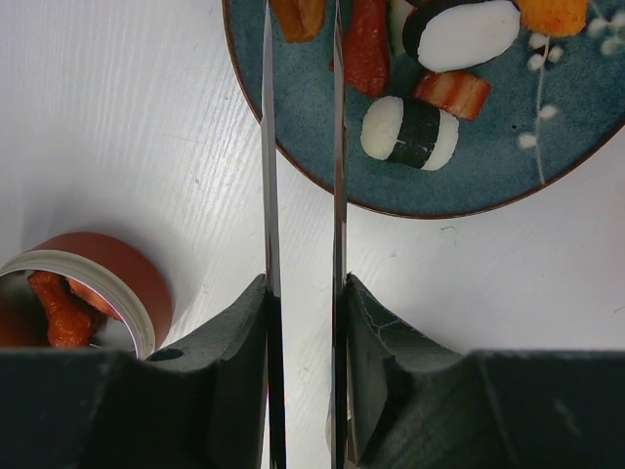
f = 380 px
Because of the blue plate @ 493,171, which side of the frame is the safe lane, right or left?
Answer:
left
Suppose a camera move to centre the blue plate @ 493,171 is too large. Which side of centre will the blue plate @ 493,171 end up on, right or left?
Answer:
left
